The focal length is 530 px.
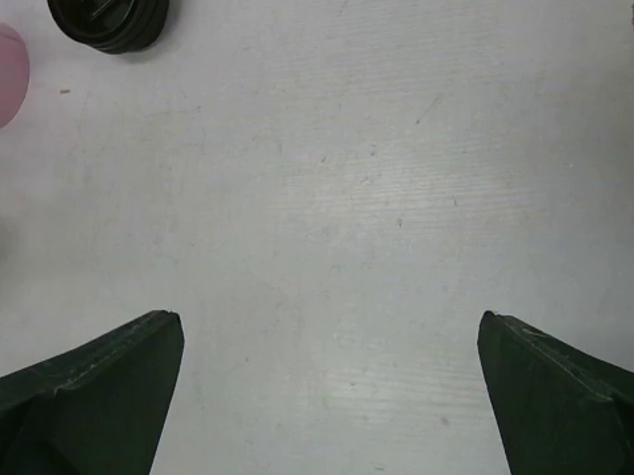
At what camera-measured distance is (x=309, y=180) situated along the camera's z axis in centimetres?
36.8

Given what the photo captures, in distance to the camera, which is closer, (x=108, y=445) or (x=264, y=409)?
(x=108, y=445)

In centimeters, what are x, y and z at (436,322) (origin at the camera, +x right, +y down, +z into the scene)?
(7.6, 5.4, 33.2)

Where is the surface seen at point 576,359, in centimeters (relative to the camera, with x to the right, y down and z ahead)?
(4.9, 2.3, 9.7)

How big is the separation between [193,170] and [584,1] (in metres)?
0.288

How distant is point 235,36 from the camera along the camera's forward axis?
1.295ft

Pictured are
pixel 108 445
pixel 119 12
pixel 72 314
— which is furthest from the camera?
pixel 72 314

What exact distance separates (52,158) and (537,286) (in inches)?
16.23

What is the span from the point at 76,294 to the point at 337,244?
0.245 metres

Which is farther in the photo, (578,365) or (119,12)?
(119,12)

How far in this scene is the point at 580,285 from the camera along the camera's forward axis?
29.8 centimetres

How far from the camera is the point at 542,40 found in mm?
308

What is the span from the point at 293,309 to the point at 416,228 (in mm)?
104

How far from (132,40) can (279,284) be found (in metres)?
0.219

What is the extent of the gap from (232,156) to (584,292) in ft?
0.838

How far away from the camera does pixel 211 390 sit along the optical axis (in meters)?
0.399

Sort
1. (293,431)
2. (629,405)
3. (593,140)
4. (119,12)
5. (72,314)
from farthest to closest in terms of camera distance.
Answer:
(72,314), (119,12), (293,431), (593,140), (629,405)

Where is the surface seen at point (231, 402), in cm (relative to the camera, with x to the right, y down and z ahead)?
(-6.4, 12.3, 39.2)

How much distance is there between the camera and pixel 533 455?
0.105m

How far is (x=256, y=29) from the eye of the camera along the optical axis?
38.7cm

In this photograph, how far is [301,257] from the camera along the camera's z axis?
370 millimetres

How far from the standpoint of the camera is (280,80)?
0.379 m

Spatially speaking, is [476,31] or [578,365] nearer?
[578,365]
